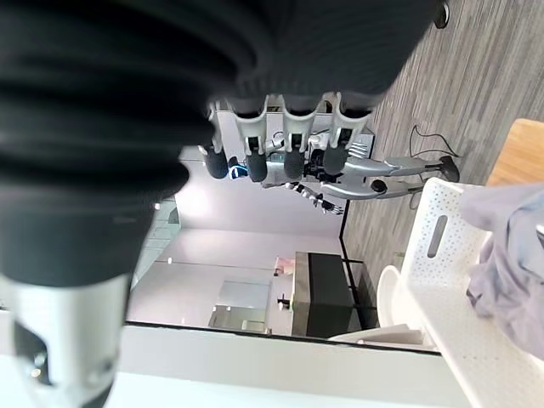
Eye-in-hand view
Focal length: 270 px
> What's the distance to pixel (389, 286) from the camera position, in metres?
1.240 metres
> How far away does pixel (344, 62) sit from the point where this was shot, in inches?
2.7 inches
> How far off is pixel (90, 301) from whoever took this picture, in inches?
2.9 inches
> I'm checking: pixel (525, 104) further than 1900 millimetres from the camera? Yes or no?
no
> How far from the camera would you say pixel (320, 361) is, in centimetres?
48.0 centimetres
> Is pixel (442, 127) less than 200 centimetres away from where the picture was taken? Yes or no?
yes
